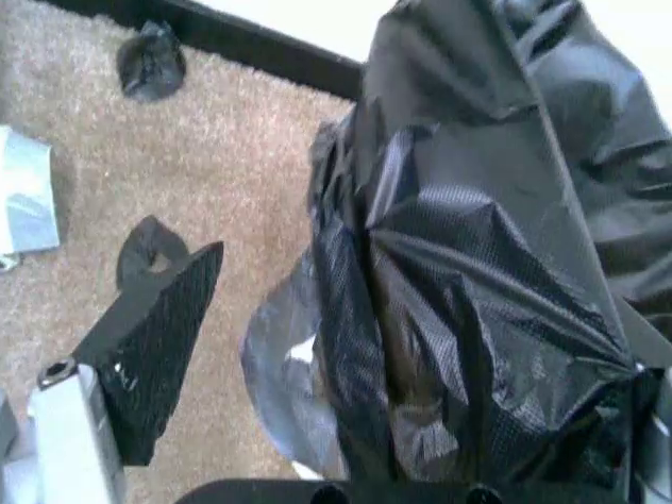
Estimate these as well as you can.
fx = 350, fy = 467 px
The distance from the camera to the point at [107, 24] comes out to 389 millimeters.
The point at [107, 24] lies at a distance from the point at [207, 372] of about 319 millimeters.
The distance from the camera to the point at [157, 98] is 389 millimeters.
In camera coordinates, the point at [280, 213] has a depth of 412 millimeters.
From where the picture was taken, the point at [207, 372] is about 330 millimeters away.
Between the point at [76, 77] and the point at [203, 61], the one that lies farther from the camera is the point at [203, 61].
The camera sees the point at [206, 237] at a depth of 369 millimeters.
